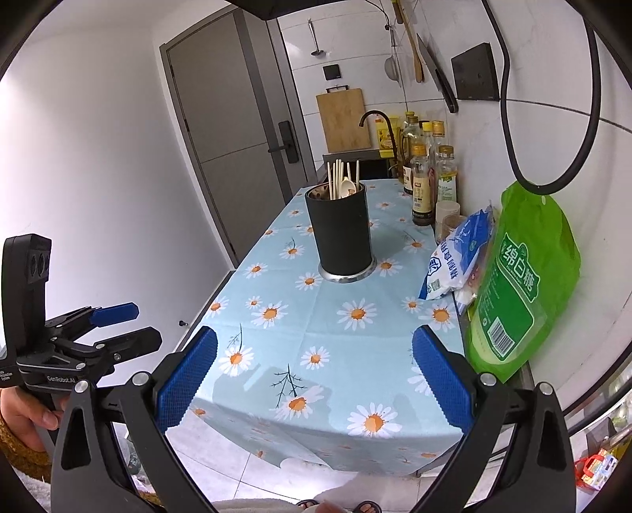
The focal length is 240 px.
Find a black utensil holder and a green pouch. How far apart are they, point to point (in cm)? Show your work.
Black utensil holder: pixel (339, 221), depth ≈ 39.3 cm
Green pouch: pixel (516, 309), depth ≈ 17.8 cm
Gap across the image ≈ 20.1 cm
Depth gap = 39.3 − 17.8 = 21.5 cm
Total distance = √(gap across the image² + depth gap²) = √(20.1² + 21.5²) = 29.4 cm
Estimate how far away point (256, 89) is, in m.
1.195
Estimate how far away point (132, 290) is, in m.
1.185
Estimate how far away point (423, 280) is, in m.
0.408
